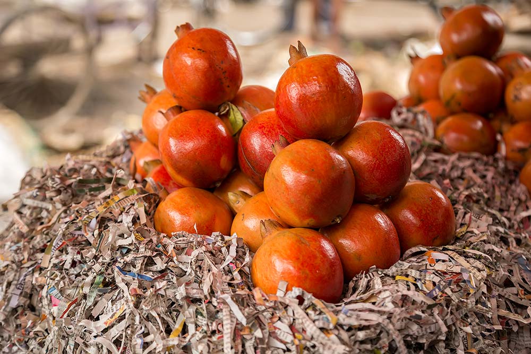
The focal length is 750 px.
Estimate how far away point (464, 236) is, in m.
0.804
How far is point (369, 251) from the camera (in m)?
0.717
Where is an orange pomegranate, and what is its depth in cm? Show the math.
Pixel: (318, 96)
Edge pixels: (299, 42), (333, 139)
Size in the image = √((333 − 299)² + (139 − 42)²) = 103 px
Real size ≈ 10.0 cm
Distance from the camera = focal length × real size ÷ size in the image = 750 × 10.0 ÷ 103 = 72.8 cm
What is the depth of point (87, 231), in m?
0.787
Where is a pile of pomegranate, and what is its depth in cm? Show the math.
Pixel: (281, 166)
Edge pixels: (140, 92), (446, 243)
Size in the image = √((446 − 140)² + (243 − 92)²) = 341 px
Real size ≈ 34.1 cm
Distance from the camera = focal length × real size ÷ size in the image = 750 × 34.1 ÷ 341 = 75.0 cm
